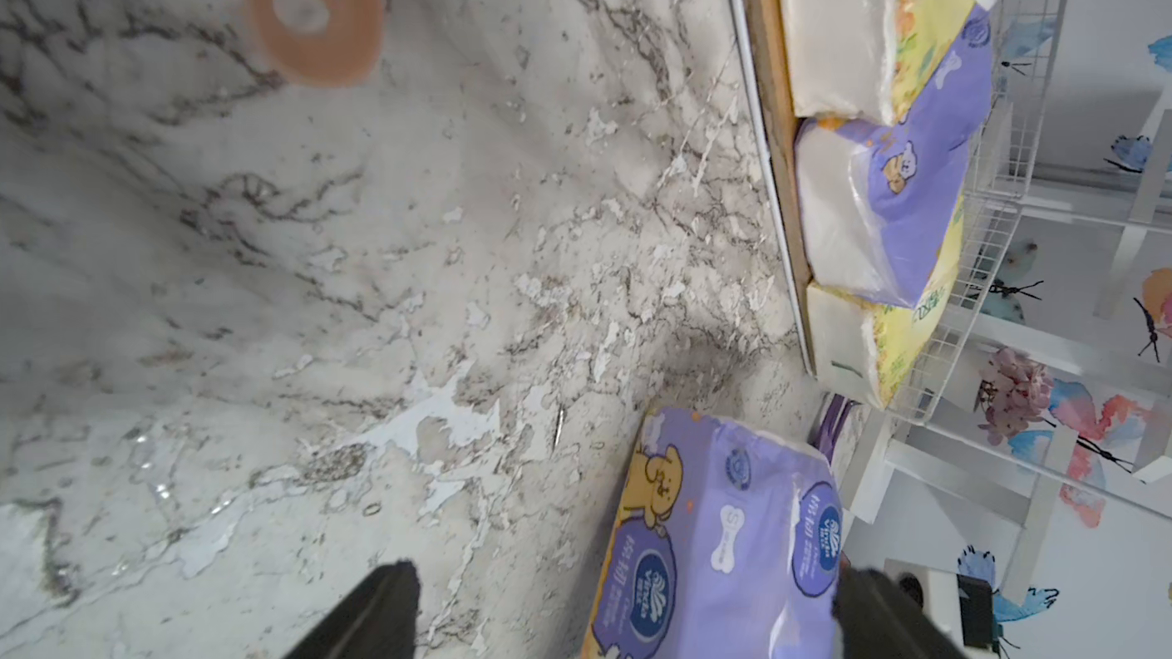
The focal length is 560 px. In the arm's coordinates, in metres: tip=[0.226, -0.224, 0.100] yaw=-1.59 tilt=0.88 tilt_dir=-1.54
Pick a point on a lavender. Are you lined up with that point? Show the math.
Lavender: pixel (899, 203)
Spot straight below the gripper: (368, 393)
Gap right in the image ≈ 0.223 m
Gap up in the image ≈ 0.007 m
Image right, in the arm's axes = (cos(yaw), sin(yaw)) = (cos(-1.59), sin(-1.59)) = (-0.019, -1.000)
Image up, in the arm's axes = (-sin(yaw), cos(yaw)) = (1.000, -0.019)
Move = gap right * image right + gap up * image up = 0.223 * (-0.019, -1.000) + 0.007 * (1.000, -0.019) = (0.003, -0.223) m
Goal = tip + move = (0.226, -0.224) + (0.003, -0.223) = (0.229, -0.447) m
Distance to move = sqrt(0.003^2 + (-0.223)^2) = 0.223 m
Lined up (within 0.02 m)? 0.223 >= 0.02, so no
